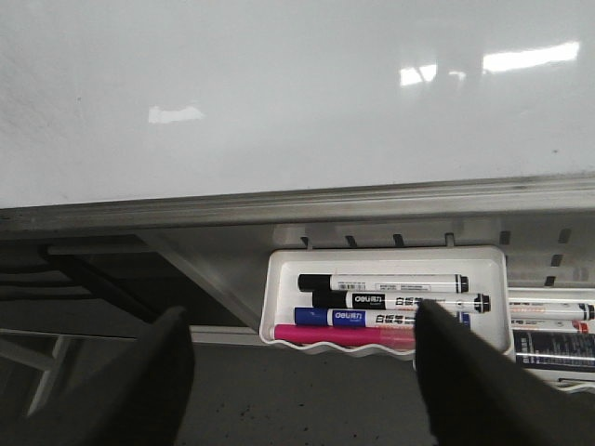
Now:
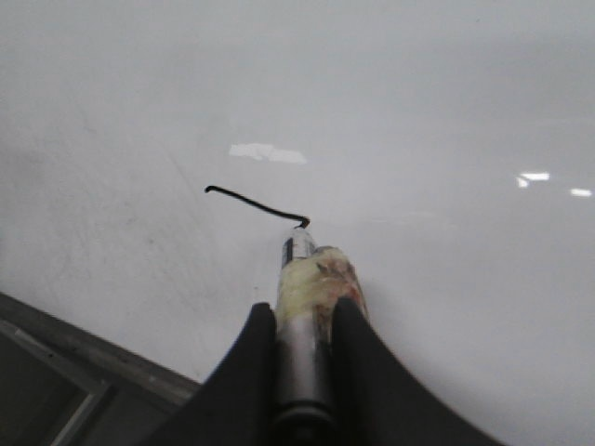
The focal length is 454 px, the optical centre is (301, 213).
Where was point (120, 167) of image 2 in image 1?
out of view
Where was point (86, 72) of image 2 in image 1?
out of view
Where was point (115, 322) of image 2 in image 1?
out of view
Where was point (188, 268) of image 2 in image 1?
[25, 106]
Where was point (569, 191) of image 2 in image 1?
out of view
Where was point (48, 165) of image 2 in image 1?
out of view
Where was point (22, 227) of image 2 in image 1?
out of view
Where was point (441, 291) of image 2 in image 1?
[196, 32]
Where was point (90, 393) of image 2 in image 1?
[47, 367]
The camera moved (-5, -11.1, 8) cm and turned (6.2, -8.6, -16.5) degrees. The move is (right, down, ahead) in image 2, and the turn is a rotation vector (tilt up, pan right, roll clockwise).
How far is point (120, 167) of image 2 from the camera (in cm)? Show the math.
In image 1: out of view, so can't triangulate
Estimated depth ≈ 27.2 cm
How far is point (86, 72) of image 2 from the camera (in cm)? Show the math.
In image 1: out of view, so can't triangulate
Estimated depth ≈ 27.4 cm
